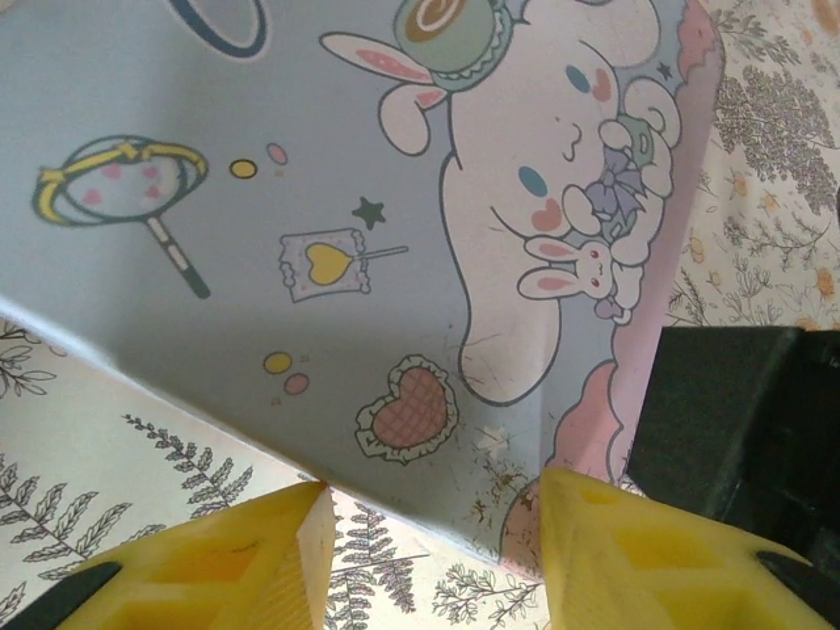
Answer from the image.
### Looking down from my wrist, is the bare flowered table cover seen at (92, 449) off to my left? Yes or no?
yes

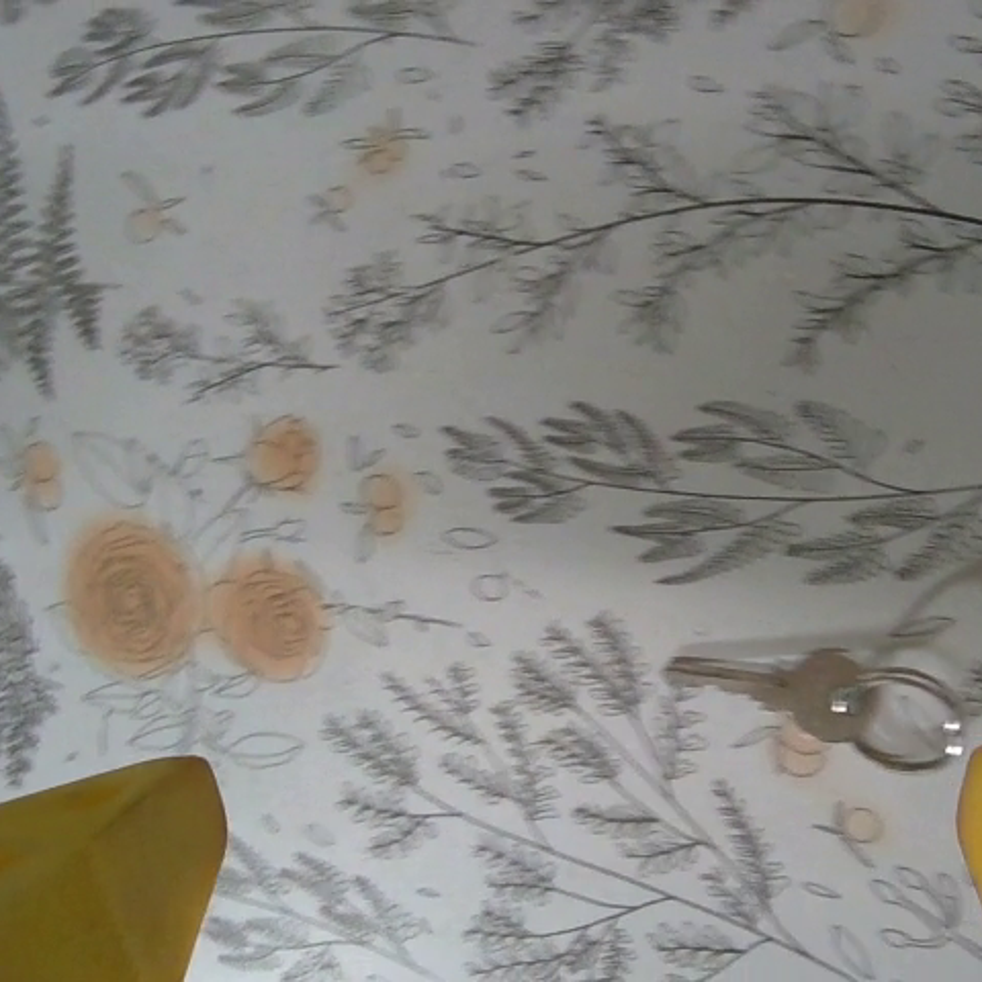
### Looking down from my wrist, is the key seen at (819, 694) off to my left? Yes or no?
no

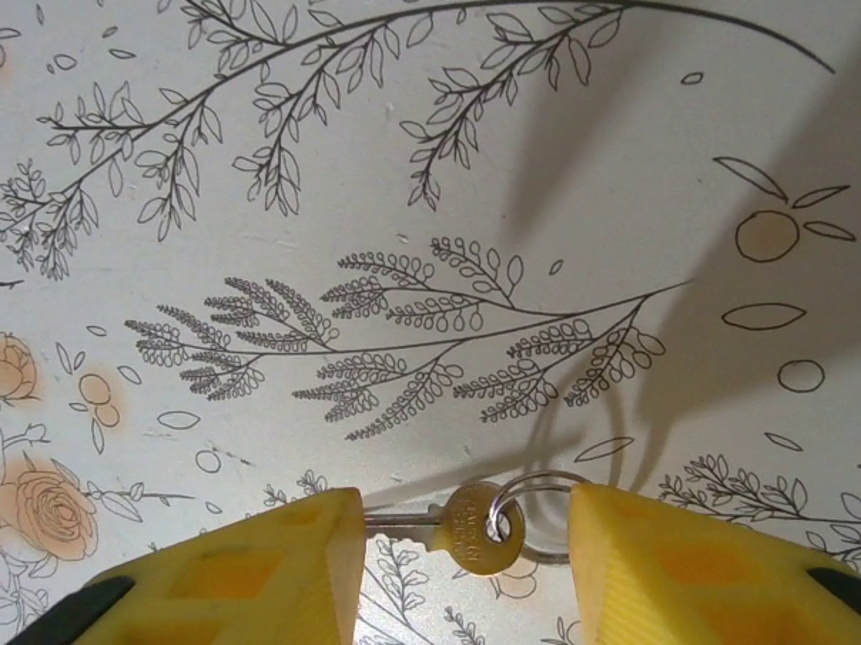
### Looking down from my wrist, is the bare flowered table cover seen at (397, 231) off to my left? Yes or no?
yes

